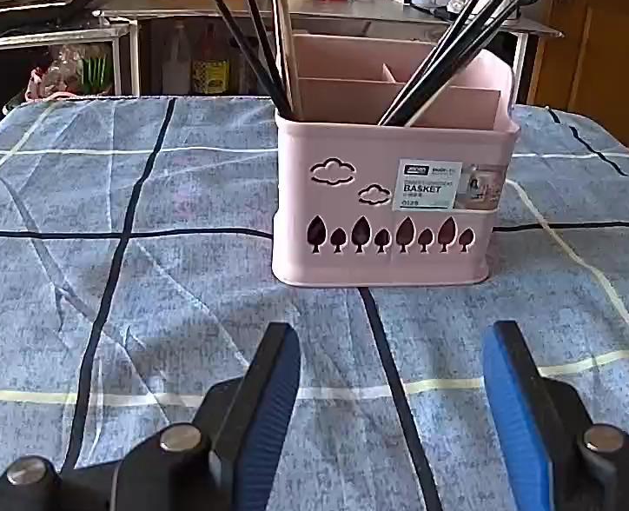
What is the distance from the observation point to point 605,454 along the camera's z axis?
2.80 inches

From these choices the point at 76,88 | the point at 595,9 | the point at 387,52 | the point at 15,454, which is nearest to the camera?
the point at 15,454

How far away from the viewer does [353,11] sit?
1258 millimetres

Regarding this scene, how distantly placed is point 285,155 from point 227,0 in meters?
1.223

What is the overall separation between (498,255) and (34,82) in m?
1.289

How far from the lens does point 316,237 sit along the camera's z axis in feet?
1.104

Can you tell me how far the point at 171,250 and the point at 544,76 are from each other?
1420 millimetres

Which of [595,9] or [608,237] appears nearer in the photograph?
[608,237]

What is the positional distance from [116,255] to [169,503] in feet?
1.013

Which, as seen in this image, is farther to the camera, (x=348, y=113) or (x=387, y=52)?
(x=387, y=52)

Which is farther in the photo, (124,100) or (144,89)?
(144,89)

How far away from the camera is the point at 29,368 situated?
0.263 m

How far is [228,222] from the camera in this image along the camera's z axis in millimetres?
398

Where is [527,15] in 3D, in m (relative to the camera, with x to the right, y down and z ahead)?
(0.590, -0.672, 1.305)

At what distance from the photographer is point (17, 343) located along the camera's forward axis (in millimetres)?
276

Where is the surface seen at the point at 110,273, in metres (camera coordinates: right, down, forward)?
(-0.136, 0.014, 0.338)

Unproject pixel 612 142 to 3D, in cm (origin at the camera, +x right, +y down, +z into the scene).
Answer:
(37.7, -13.9, 59.5)

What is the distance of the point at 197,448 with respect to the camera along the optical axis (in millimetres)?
81

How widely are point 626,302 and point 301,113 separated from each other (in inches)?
10.04

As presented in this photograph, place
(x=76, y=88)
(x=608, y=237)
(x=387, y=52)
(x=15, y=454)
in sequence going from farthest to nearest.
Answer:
(x=76, y=88)
(x=608, y=237)
(x=387, y=52)
(x=15, y=454)

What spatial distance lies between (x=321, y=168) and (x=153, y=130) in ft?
1.003

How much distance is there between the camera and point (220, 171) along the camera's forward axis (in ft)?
1.502

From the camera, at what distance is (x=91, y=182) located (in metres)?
0.441
